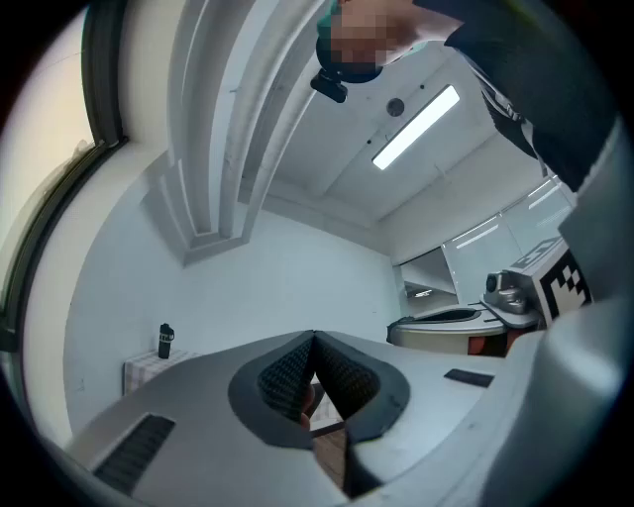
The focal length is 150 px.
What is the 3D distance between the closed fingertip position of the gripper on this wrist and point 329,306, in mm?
1635

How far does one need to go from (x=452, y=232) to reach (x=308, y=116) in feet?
8.931

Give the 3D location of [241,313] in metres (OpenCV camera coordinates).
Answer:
(-0.665, 0.531, 1.164)

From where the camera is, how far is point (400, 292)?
2476 mm

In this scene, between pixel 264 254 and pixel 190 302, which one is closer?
pixel 190 302

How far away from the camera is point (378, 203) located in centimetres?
278.7

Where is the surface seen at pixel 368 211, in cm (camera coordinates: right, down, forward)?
(105.1, -86.3, 297.9)

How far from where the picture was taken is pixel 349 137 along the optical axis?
5.462ft

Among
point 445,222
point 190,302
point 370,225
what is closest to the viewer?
point 190,302

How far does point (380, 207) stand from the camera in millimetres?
2865

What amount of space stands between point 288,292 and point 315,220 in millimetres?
1217

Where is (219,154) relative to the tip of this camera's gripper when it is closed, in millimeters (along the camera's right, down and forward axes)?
(-622, -665, 626)

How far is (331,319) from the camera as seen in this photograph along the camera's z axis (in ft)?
5.197

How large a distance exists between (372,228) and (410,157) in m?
1.517

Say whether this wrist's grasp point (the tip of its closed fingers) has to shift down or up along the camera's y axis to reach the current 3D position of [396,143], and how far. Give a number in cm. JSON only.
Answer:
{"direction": "up", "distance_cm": 126.3}

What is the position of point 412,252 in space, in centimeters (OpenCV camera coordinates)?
(175.7, -1.0, 250.0)

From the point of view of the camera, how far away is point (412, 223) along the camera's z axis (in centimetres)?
259.1

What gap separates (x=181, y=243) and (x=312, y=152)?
6.350 feet

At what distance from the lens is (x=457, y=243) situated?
188.6cm

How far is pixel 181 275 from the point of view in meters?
1.012

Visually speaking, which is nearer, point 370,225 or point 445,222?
point 445,222

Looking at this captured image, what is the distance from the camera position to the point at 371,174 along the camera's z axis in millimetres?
2241

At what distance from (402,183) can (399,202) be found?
466mm

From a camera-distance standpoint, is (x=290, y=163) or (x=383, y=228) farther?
(x=383, y=228)

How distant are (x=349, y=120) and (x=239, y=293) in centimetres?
231.8

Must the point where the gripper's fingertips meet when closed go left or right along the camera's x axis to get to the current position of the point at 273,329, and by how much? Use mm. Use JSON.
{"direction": "left", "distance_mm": 408}

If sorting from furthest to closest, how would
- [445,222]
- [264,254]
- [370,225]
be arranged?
[370,225] > [445,222] > [264,254]
